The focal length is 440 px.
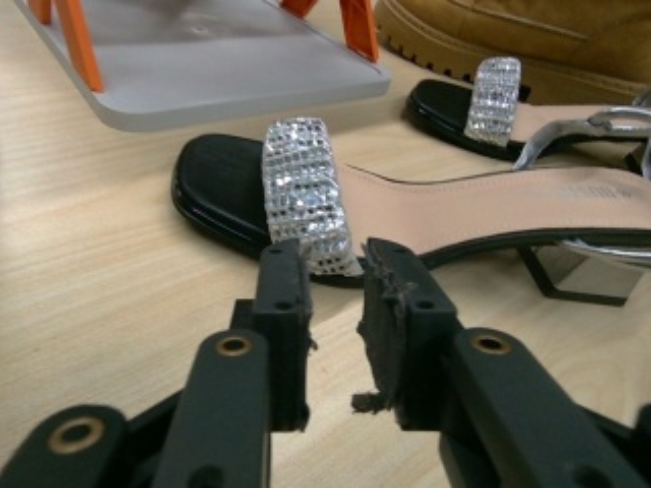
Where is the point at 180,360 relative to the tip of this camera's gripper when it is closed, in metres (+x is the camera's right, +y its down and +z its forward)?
(-0.055, 0.034, 0.041)

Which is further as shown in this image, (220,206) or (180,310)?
(220,206)

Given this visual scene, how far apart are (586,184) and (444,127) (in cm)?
12.1

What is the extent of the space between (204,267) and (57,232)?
6.5 centimetres

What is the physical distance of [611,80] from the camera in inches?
15.10

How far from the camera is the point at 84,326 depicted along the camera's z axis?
155mm

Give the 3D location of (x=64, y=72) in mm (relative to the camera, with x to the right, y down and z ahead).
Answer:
(-176, -115, 284)

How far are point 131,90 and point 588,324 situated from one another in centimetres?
28.4

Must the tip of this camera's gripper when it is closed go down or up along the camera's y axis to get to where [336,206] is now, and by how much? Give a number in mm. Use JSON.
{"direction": "up", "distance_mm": 23}

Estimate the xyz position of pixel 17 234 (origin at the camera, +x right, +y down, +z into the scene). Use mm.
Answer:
(-130, -4, 177)

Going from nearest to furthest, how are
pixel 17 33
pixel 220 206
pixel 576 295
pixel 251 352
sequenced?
1. pixel 251 352
2. pixel 220 206
3. pixel 576 295
4. pixel 17 33

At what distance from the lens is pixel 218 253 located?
19.8 cm

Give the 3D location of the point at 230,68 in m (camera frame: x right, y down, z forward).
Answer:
(-0.070, -0.129, 0.319)

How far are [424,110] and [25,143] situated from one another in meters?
0.26

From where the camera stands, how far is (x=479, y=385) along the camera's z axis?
0.202ft

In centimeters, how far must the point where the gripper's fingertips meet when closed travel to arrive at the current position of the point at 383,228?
10.9

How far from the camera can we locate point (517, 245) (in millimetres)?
200

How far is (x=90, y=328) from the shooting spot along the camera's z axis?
0.509 feet

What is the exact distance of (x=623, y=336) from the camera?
0.738 feet

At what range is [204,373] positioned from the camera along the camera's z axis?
0.205 ft

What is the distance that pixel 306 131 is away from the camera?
0.669 ft

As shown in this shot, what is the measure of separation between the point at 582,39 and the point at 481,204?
0.830ft

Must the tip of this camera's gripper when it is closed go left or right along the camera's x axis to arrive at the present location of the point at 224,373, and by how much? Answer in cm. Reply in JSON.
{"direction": "left", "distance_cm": 1.7}

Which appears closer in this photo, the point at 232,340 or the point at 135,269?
the point at 232,340

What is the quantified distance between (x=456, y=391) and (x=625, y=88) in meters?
0.42

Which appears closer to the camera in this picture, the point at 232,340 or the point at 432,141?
the point at 232,340

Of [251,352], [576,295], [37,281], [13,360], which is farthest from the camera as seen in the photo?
[576,295]
